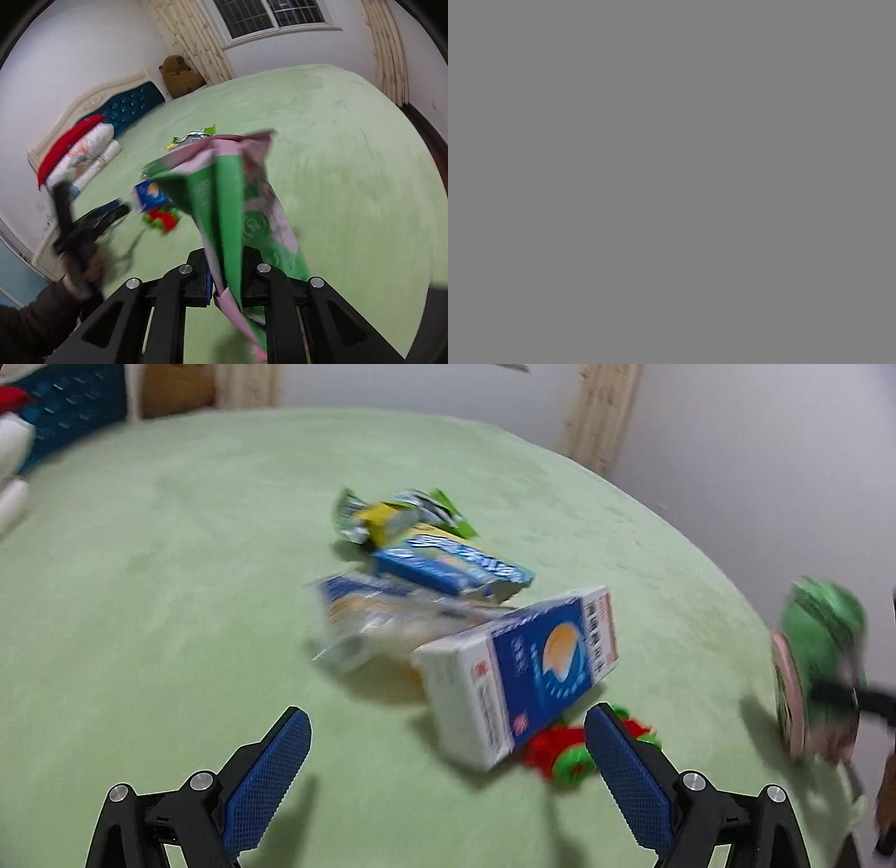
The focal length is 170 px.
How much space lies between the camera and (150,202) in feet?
0.948

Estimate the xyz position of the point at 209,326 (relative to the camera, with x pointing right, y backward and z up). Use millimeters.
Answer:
(-16, -143, -138)

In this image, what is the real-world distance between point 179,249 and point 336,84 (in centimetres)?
79.5

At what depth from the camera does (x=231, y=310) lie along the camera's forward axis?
2.75 inches

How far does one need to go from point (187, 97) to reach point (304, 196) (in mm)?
1728

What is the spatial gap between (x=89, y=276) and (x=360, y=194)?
0.467 m

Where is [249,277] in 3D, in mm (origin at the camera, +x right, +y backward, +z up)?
(11, -75, -39)

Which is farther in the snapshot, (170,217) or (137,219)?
(137,219)

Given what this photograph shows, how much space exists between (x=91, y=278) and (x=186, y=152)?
13.12 inches

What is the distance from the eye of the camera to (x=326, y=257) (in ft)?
0.491

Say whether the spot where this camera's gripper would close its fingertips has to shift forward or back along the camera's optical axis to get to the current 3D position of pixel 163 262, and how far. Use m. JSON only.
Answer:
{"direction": "forward", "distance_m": 0.099}

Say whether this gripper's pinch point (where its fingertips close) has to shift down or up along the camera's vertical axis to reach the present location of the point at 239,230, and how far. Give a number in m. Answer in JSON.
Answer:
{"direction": "up", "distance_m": 0.021}

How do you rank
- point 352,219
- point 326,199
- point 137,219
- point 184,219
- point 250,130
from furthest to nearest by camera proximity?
point 250,130 → point 137,219 → point 184,219 → point 326,199 → point 352,219

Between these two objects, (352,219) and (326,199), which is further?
(326,199)

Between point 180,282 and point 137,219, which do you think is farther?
point 137,219

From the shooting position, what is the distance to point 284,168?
0.890 feet

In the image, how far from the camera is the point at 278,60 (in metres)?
1.497

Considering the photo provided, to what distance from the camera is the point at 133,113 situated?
1.570 meters

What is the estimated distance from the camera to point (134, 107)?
1564 mm

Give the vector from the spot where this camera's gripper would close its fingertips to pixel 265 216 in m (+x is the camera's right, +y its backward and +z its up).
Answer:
(0.029, 0.003, 0.021)

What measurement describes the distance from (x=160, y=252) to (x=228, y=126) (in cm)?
41.2

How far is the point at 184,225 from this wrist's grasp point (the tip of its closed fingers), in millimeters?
153

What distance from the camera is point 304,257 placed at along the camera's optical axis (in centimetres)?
16.1

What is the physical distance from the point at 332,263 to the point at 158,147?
69.3 centimetres

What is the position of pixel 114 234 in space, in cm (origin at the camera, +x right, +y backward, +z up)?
(-25.5, -33.2, -9.3)

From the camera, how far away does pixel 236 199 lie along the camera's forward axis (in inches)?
2.75

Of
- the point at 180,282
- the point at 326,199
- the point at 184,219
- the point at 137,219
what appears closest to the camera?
the point at 180,282
